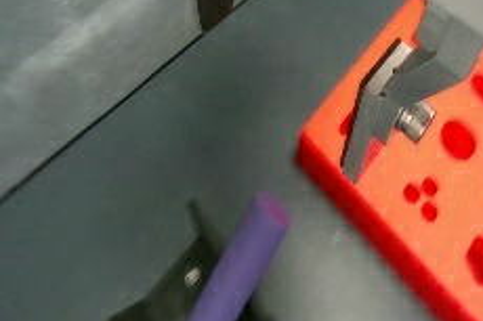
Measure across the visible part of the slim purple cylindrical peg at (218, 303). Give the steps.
Real size ≈ 3.1 cm
Opposite edges: (202, 294), (239, 314)
Size in pixels = √((239 - 202)² + (314 - 294)²) = 42 px
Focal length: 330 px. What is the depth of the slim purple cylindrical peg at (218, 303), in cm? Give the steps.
Distance = focal length × real size / size in pixels = 330 × 3.1 / 42 = 24.4 cm
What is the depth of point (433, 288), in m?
0.30
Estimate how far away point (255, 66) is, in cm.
43.4
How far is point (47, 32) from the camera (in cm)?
36.3
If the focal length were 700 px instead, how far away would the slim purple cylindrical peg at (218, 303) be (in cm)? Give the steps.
Distance = focal length × real size / size in pixels = 700 × 3.1 / 42 = 51.7 cm
